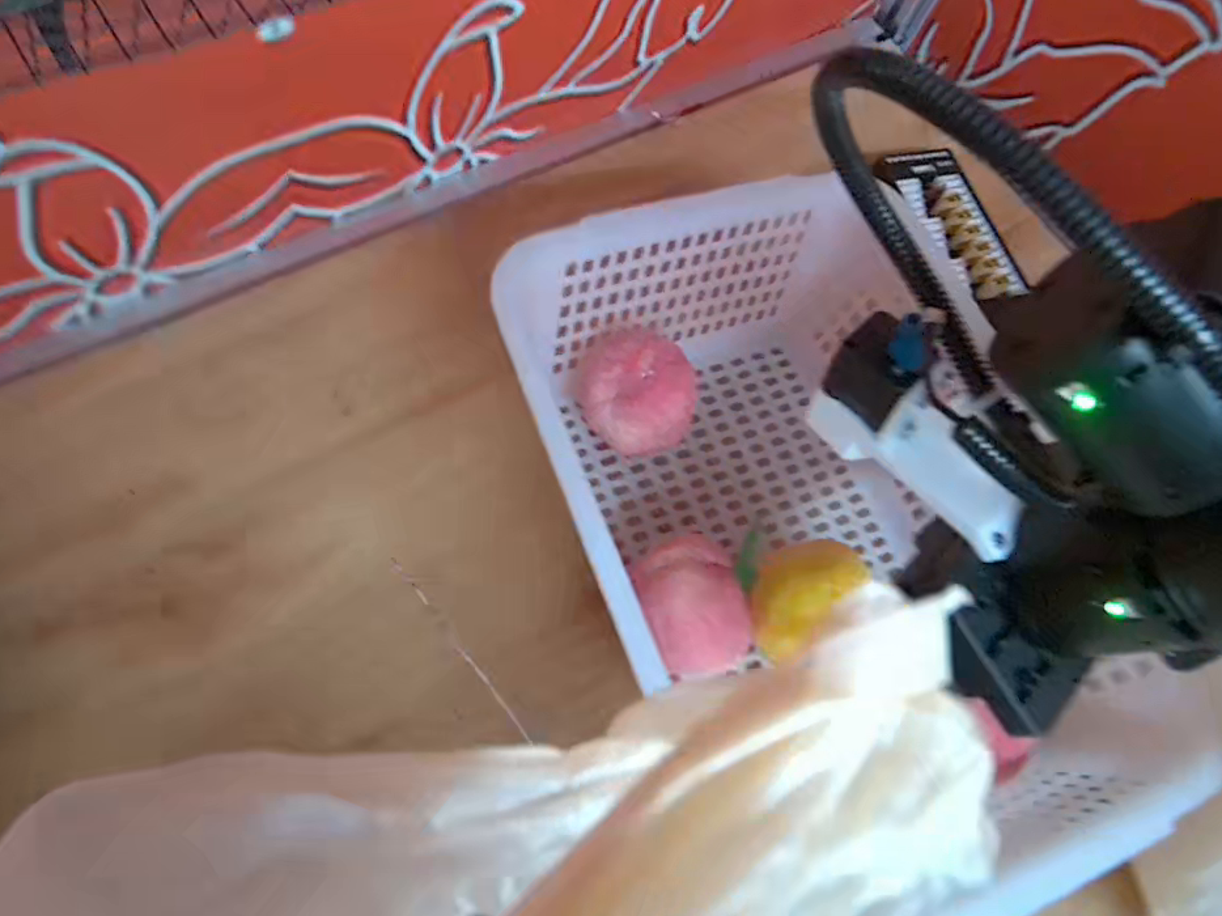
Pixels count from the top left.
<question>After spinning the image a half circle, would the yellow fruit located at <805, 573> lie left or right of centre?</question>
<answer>left</answer>
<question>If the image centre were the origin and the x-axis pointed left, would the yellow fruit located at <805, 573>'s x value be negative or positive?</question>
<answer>negative</answer>
